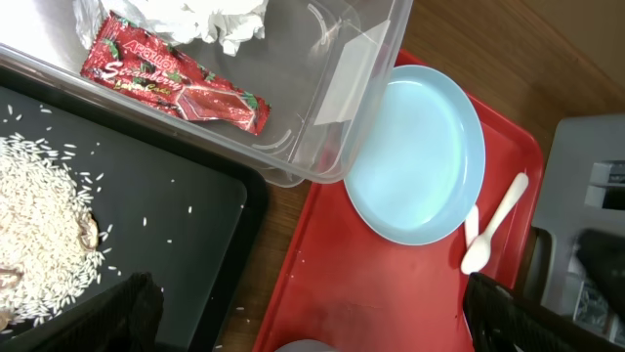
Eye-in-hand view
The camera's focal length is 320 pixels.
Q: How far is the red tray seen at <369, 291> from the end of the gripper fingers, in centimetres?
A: Approximately 25.5 centimeters.
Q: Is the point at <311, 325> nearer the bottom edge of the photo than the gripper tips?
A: Yes.
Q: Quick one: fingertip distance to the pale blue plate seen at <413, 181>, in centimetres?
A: Approximately 27.3 centimeters.
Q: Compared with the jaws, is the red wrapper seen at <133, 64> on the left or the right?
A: Left.
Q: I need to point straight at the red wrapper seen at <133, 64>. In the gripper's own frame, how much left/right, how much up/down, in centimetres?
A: 13.4 centimeters to the left, 4.5 centimeters up.
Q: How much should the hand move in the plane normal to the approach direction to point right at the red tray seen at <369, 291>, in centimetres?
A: 5.9 centimeters to the right, 17.9 centimeters down.
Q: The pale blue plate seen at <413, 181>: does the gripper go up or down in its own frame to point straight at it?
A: Down.
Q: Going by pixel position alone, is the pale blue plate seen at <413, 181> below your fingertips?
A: No.
